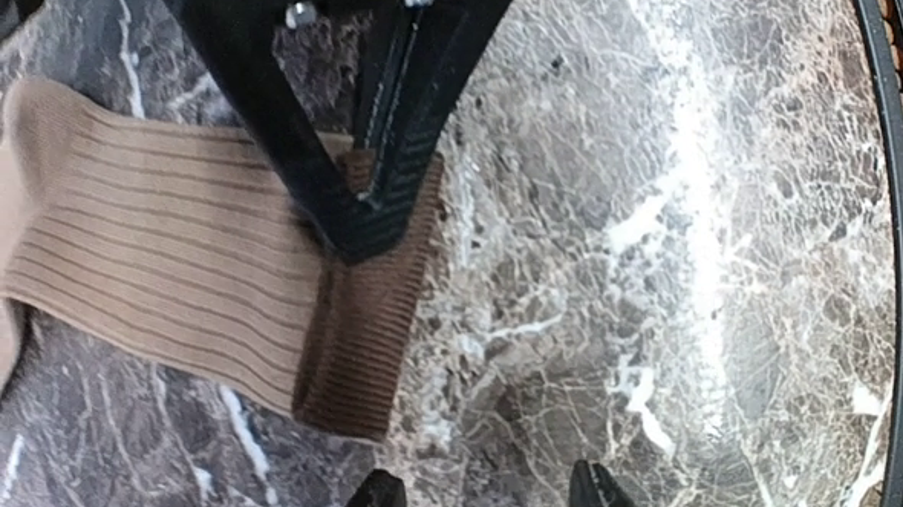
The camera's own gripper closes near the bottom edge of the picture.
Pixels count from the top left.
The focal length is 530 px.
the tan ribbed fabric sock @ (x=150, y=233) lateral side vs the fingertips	left
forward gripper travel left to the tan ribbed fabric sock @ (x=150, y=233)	5.8cm
